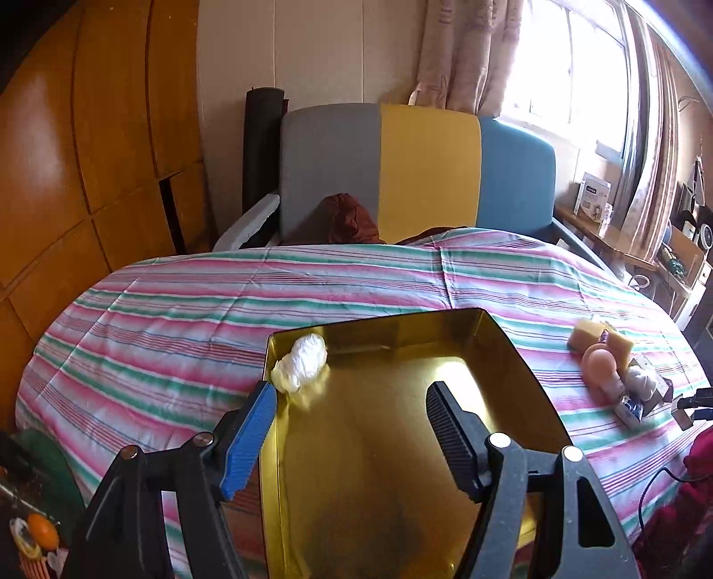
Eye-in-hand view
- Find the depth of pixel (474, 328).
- Around 347mm
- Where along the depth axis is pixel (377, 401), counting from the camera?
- Around 292mm
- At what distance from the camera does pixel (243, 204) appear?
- Around 1081mm
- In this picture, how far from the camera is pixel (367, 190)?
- Around 931mm
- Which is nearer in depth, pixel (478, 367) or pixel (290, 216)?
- Pixel (478, 367)
